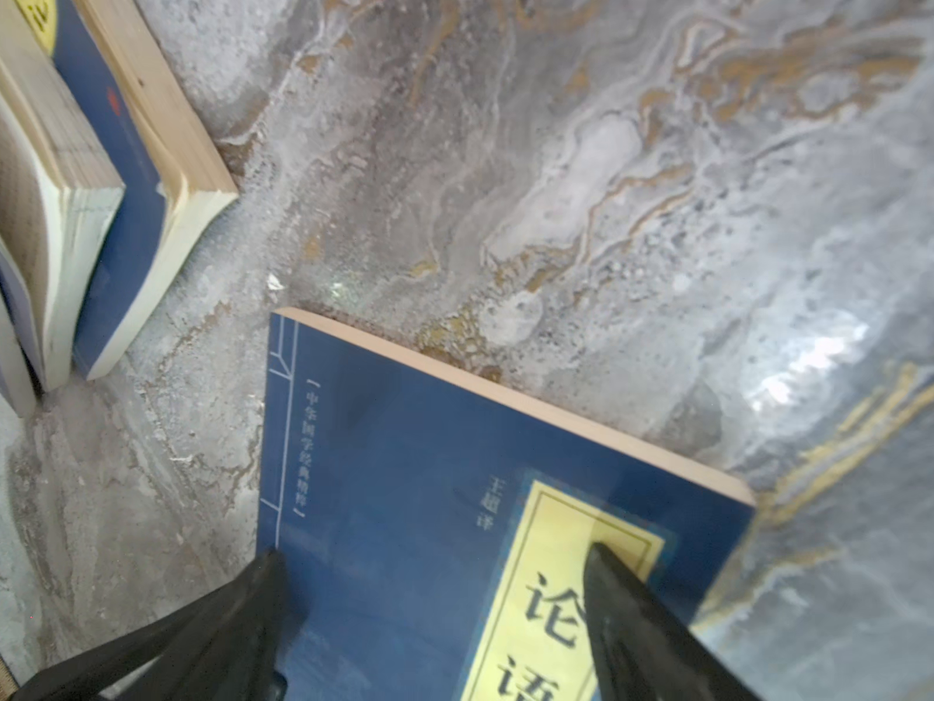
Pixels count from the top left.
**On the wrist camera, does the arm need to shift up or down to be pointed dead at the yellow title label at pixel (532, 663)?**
down

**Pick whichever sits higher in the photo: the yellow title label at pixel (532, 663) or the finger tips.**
the finger tips

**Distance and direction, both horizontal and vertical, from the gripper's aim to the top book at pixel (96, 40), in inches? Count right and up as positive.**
-4.3, +4.5

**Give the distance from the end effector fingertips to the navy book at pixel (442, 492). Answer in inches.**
0.8

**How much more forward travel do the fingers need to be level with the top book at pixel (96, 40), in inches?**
3.4

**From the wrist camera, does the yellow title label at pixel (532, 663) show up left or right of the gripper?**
right

